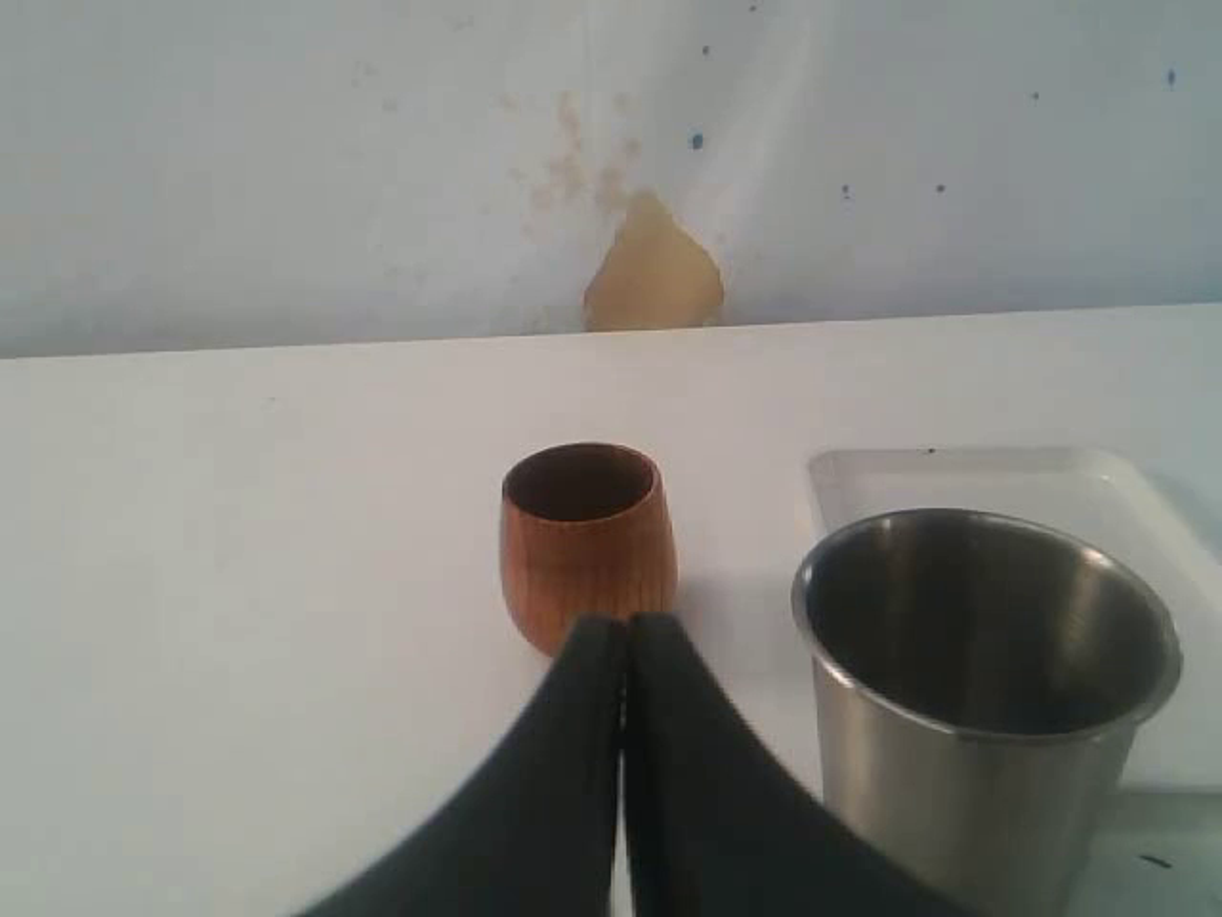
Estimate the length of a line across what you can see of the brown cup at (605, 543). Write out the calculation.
Physical span: about 6.9 cm
Endpoints: (502, 558), (672, 534)
Apparent span = sqrt((672 - 502)^2 + (558 - 534)^2) = 172 px
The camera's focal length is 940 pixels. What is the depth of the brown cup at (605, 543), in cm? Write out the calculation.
Distance from the camera = focal length * physical span / apparent span = 940 * 6.9 / 172 = 37.7 cm
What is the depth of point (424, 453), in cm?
57.0
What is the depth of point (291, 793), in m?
0.36
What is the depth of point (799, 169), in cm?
66.7
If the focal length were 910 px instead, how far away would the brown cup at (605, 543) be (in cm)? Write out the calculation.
Distance from the camera = focal length * physical span / apparent span = 910 * 6.9 / 172 = 36.5 cm
